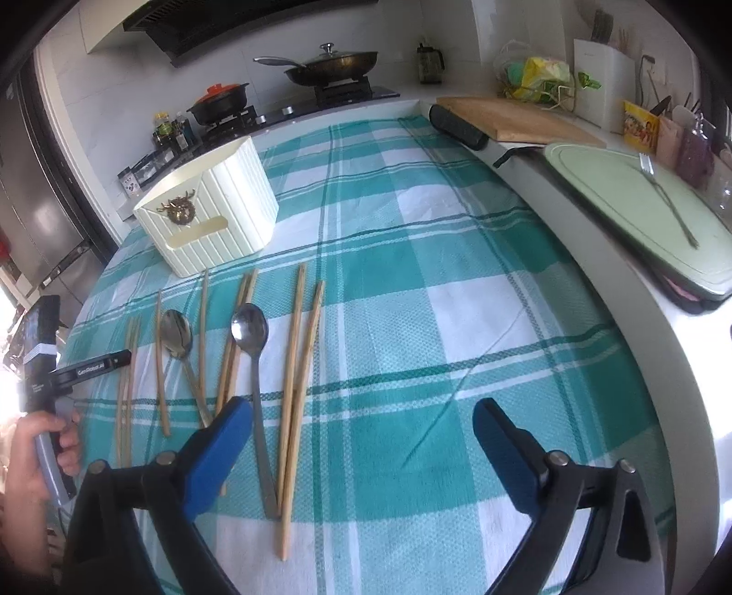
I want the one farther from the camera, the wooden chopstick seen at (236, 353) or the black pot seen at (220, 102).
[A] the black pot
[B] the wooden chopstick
[A]
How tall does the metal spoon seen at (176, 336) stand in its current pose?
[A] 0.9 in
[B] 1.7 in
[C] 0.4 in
[A]
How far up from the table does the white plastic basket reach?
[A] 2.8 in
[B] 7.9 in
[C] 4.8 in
[C]
